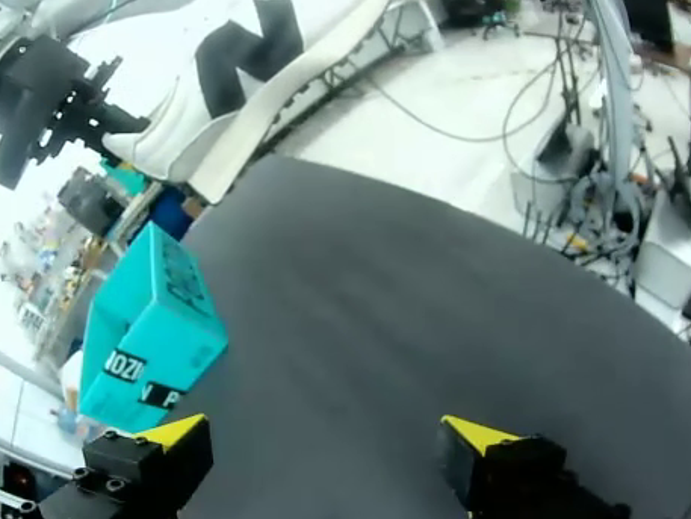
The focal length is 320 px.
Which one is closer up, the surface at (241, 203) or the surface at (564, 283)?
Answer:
surface at (564, 283)
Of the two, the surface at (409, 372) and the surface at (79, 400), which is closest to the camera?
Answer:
surface at (409, 372)
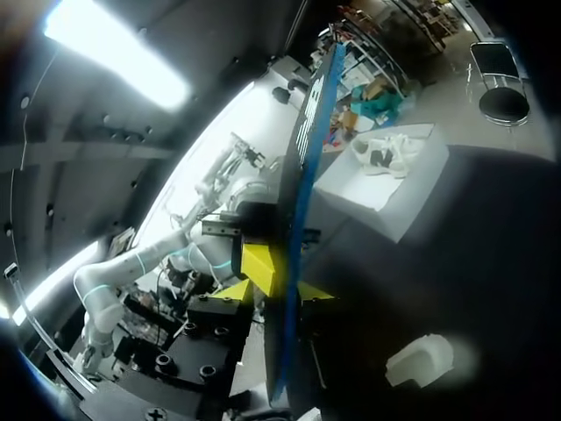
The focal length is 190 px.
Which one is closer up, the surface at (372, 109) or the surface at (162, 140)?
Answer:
surface at (372, 109)
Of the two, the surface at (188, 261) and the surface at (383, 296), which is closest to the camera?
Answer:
surface at (383, 296)
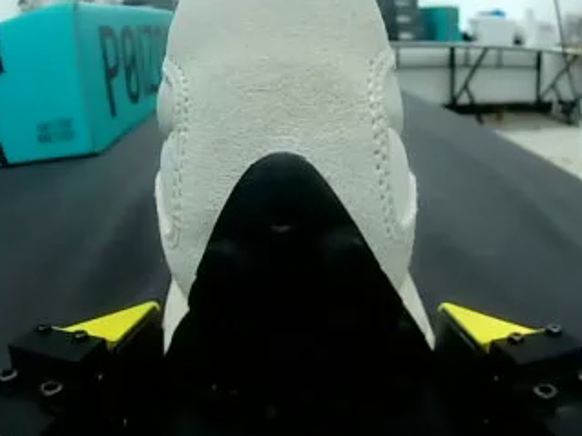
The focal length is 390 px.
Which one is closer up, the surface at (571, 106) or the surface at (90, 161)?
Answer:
surface at (90, 161)
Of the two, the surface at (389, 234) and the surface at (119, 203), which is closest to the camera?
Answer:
surface at (389, 234)
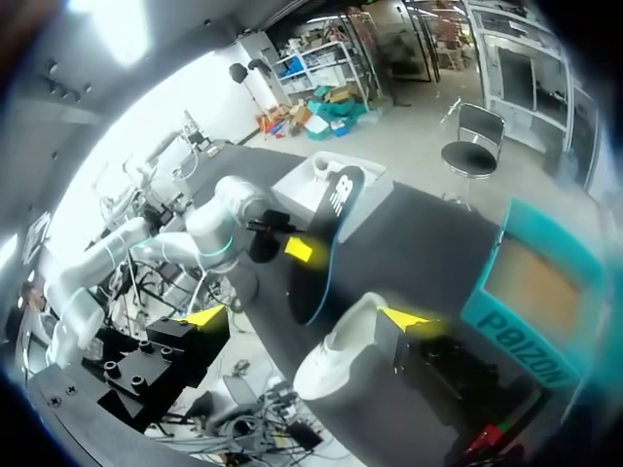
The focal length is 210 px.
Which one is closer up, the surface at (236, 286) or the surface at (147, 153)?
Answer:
surface at (236, 286)
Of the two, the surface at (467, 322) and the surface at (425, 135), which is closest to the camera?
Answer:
surface at (467, 322)
